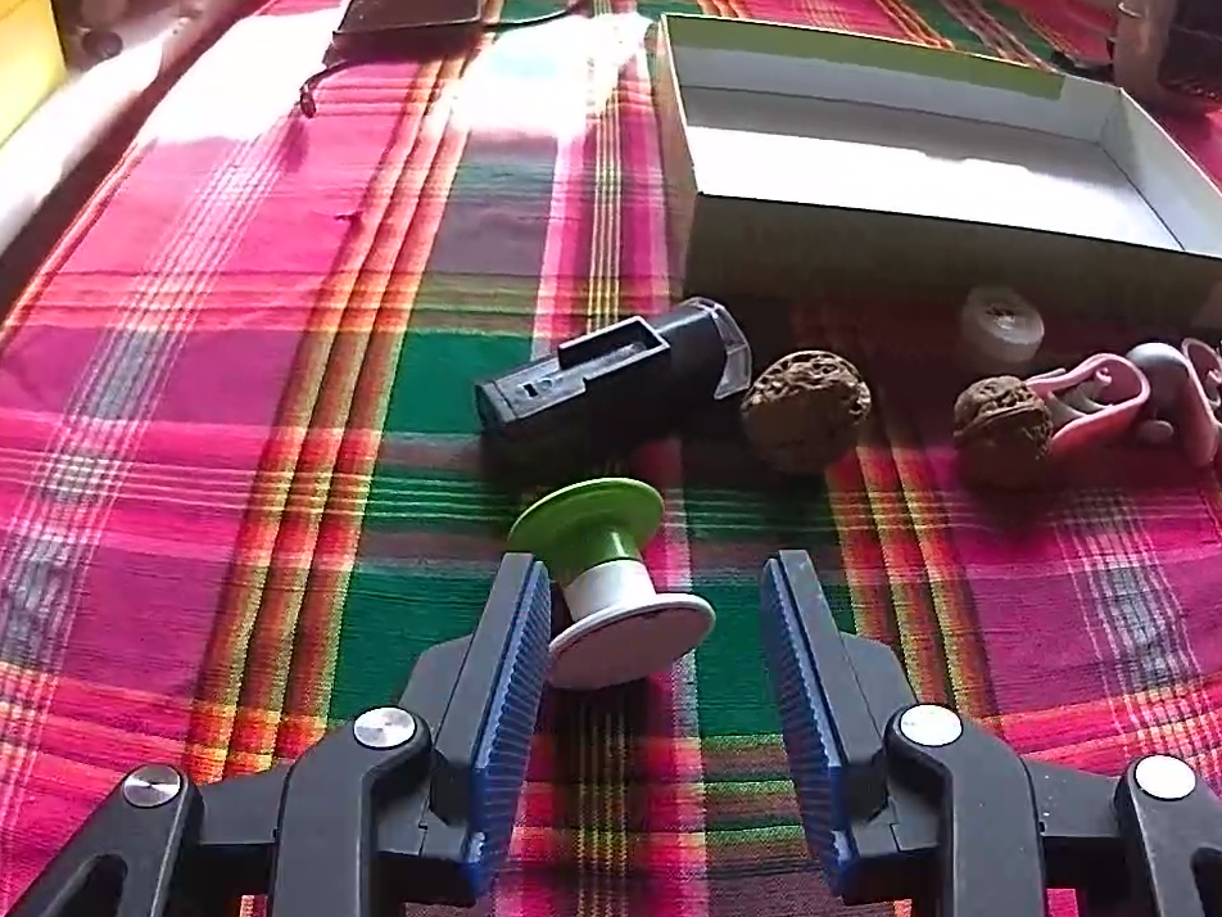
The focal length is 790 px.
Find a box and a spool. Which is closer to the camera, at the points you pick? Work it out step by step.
Box: pixel (822, 165), depth ~ 30.2 cm
Spool: pixel (593, 531), depth ~ 15.1 cm
Comparison: 15.1 < 30.2
Closer to the camera: spool
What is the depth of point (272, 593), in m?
0.158
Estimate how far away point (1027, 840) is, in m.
0.058
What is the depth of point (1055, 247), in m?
0.231
